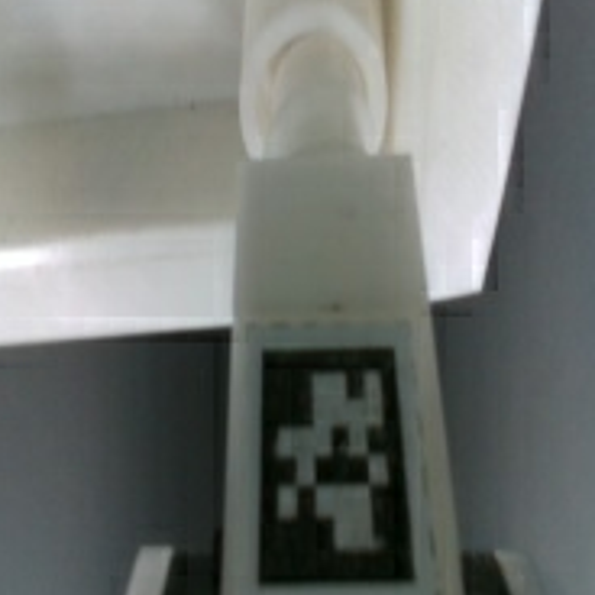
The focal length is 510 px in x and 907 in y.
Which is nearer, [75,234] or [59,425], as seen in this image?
[75,234]

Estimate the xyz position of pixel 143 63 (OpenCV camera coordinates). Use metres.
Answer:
(-0.043, -0.037, 0.145)

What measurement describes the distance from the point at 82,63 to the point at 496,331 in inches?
6.47

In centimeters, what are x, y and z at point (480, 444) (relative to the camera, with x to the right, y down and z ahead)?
(9.3, 4.2, 26.0)

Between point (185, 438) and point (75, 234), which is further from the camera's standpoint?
point (185, 438)

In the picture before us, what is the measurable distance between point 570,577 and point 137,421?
0.300 meters

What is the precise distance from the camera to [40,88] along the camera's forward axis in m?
0.148

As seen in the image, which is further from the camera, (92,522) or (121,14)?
(92,522)

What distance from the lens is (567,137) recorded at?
0.537 feet

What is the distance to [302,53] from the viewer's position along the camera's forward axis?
0.108 m

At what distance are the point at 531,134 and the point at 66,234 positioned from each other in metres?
0.140

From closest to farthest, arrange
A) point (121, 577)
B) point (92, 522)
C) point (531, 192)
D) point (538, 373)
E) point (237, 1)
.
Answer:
1. point (237, 1)
2. point (531, 192)
3. point (538, 373)
4. point (92, 522)
5. point (121, 577)

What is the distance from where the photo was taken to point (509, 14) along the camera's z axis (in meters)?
0.108

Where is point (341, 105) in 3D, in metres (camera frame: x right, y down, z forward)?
(0.008, -0.020, 0.093)

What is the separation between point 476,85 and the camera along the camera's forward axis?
117 mm

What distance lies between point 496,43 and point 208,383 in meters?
0.153

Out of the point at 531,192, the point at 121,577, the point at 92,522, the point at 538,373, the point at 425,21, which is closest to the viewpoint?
the point at 425,21

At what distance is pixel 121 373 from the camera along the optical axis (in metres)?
0.224

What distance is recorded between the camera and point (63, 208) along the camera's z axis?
14.1 centimetres

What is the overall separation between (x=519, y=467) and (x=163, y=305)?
0.205 meters

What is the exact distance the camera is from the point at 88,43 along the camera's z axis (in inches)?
5.60

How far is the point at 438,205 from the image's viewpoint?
13.6 cm

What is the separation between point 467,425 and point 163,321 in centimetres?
16.0
